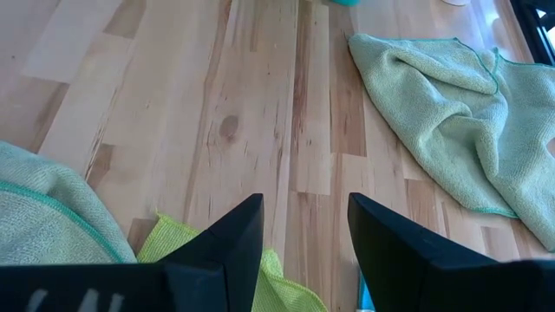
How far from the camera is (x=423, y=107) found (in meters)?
0.329

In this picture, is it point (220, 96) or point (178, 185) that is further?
point (220, 96)

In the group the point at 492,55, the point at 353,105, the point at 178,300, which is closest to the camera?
the point at 178,300

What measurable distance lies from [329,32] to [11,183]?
0.363 m

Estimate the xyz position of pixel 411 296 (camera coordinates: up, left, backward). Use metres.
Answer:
(-0.032, -0.030, -0.064)

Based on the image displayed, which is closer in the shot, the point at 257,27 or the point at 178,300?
the point at 178,300

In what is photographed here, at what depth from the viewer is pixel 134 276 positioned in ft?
0.116

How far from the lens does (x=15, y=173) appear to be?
0.674ft

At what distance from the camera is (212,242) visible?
6.8 cm

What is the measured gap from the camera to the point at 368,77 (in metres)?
0.343

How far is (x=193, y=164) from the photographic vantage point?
0.865 ft

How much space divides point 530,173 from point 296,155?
0.890ft

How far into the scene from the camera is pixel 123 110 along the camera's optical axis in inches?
10.55

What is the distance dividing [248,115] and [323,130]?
8.4cm

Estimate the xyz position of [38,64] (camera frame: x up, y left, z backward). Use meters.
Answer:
(0.088, 0.232, -0.265)

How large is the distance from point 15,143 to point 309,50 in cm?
31.0

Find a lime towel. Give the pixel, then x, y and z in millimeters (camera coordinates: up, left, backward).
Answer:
(170, 239), at (-68, 91, -228)

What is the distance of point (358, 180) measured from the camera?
0.976 feet
